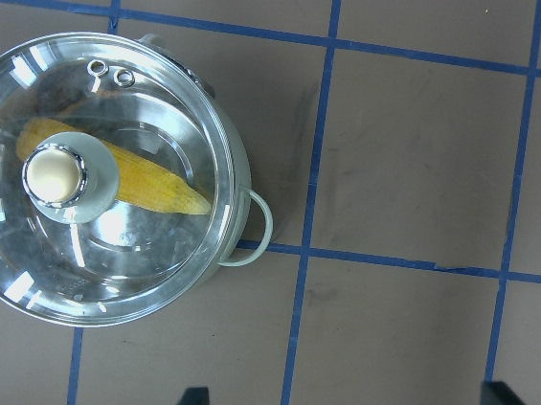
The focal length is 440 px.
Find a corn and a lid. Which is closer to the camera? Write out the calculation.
Corn: pixel (149, 187), depth ≈ 40.9 cm
Lid: pixel (118, 172), depth ≈ 33.8 cm
Depths: 33.8 < 40.9
Closer: lid
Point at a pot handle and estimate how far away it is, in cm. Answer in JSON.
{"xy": [254, 256], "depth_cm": 38.9}
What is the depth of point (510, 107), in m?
0.515
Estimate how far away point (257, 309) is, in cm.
51.4
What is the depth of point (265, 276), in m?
0.512
